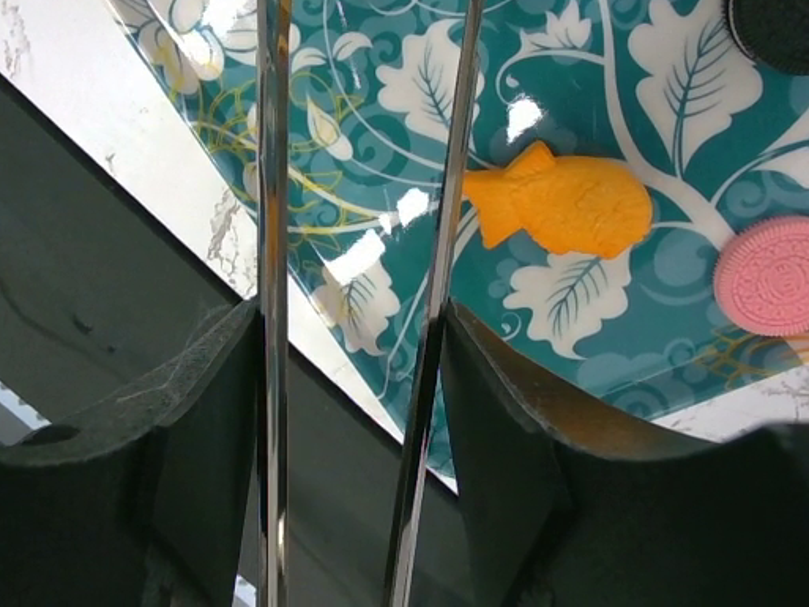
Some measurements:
If the pink cookie were removed, would the number of items to the right of the gripper, from the camera's view, go down?
=> yes
Starting at the middle of the photo, does the path to the pink cookie head away from or towards the left border?
=> away from
